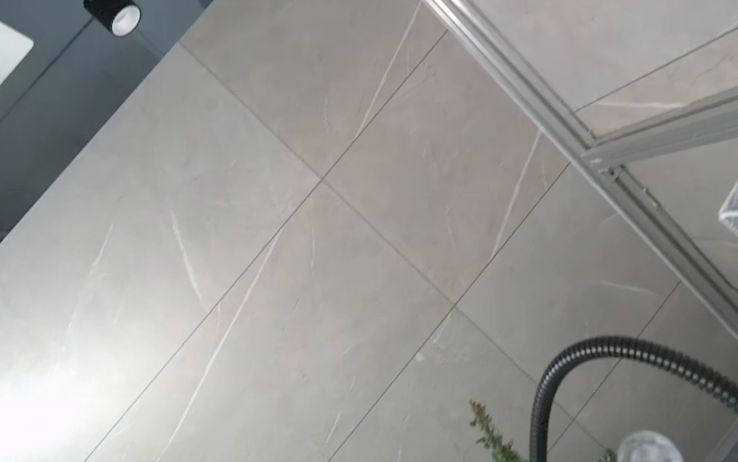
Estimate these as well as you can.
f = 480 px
Operator: Find the depth of the point at x=471, y=15.
A) 53 inches
B) 37 inches
C) 25 inches
Robot: C
Operator: the depth at the point at x=56, y=407?
A) 109 inches
B) 221 inches
C) 27 inches
D) 54 inches
Robot: C
Operator: From the point at x=471, y=15, how far is the point at x=101, y=293?
A) 35 inches
B) 23 inches
Robot: B
Operator: Looking at this photo, what's the depth of the point at x=150, y=410?
A) 18 inches
B) 27 inches
Robot: B
